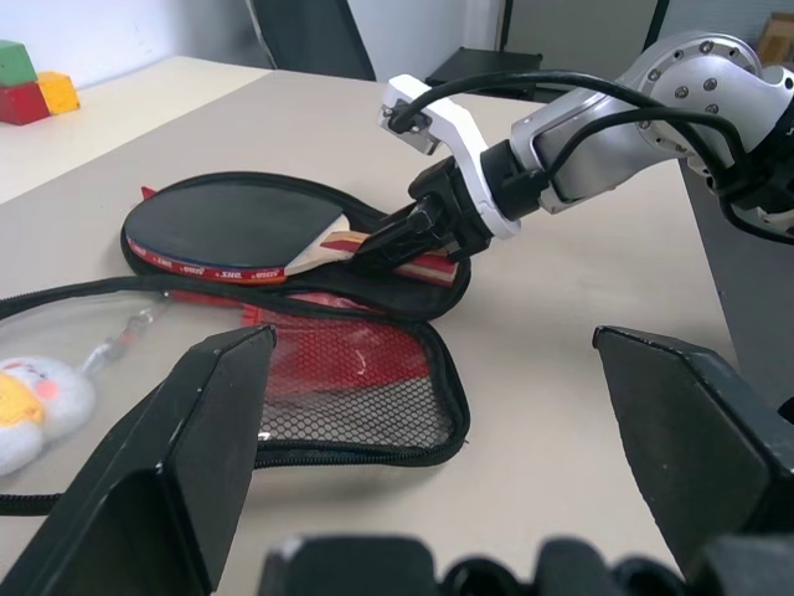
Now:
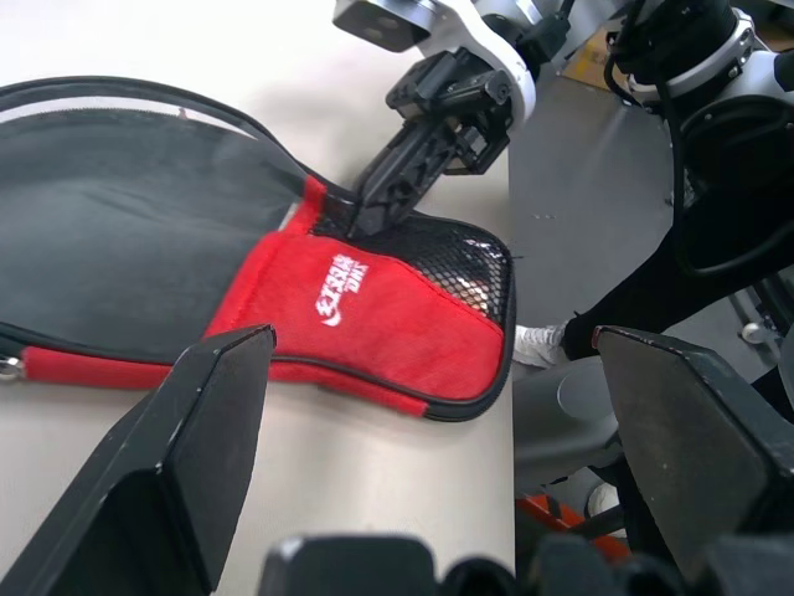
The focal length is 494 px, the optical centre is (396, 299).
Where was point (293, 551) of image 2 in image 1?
on the gripper
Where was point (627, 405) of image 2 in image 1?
on the gripper
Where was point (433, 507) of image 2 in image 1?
out of view
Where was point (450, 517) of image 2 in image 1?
out of view
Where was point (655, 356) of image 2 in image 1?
on the gripper
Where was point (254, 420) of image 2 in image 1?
on the gripper
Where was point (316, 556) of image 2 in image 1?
on the gripper
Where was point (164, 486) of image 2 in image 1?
on the gripper
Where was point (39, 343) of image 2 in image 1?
hidden
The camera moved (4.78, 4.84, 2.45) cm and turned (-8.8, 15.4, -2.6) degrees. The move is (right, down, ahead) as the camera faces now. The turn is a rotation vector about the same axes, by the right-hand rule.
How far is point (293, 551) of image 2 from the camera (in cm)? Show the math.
Match in image 1: it moves with the camera, so can't triangulate
Depth ≈ 4.9 cm
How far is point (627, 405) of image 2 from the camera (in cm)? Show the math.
Match in image 1: it moves with the camera, so can't triangulate
Depth ≈ 9.3 cm
